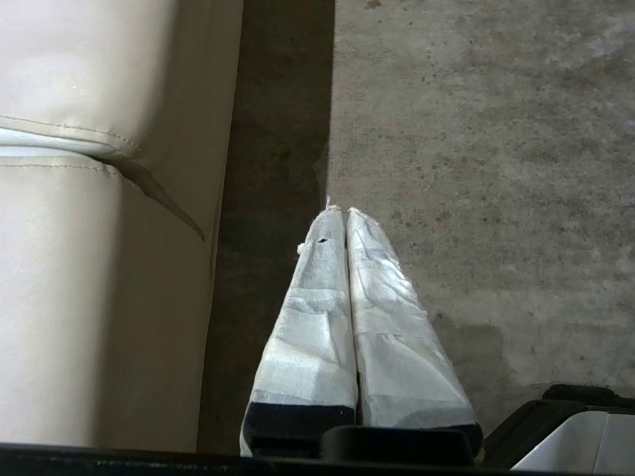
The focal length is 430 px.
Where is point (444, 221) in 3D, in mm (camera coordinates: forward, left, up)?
(683, -197, 25)

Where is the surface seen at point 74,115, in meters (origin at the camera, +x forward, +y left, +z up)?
(0.254, 0.146, 0.074)

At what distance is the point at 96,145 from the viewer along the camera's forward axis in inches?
10.12

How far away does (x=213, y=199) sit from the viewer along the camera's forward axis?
47.5cm

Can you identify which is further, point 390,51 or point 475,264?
point 390,51

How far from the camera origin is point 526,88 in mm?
738

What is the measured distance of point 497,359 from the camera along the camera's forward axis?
0.63 metres

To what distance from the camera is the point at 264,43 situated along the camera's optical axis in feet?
2.49

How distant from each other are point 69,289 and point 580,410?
41.4 cm

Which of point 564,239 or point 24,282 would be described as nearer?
point 24,282

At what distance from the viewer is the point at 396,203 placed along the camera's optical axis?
2.262 ft

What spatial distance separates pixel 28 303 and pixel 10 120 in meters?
0.11

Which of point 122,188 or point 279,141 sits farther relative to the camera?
point 279,141

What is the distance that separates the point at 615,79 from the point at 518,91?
164mm

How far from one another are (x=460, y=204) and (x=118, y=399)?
1.899ft

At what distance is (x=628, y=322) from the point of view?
64.6cm

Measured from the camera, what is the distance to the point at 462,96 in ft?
2.41

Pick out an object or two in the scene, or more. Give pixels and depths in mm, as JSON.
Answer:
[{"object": "pale sofa", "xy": [12, 232], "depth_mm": 230}]
